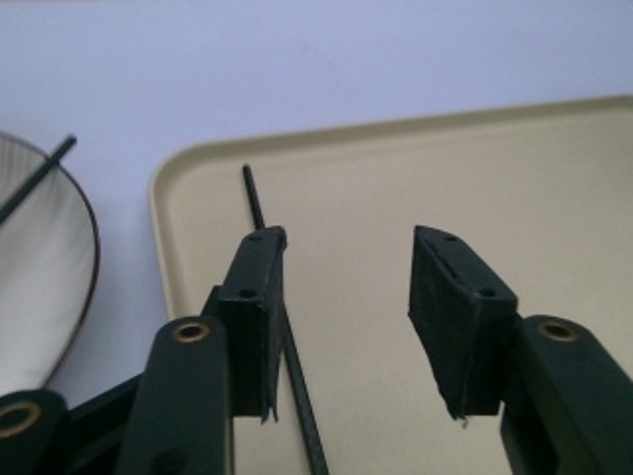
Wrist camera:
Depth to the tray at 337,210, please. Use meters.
Roughly 0.222 m.
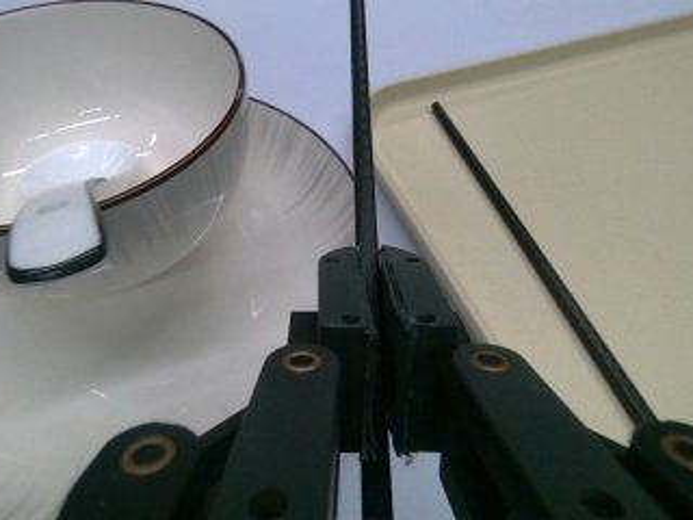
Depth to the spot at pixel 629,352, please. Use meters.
Roughly 0.171 m.
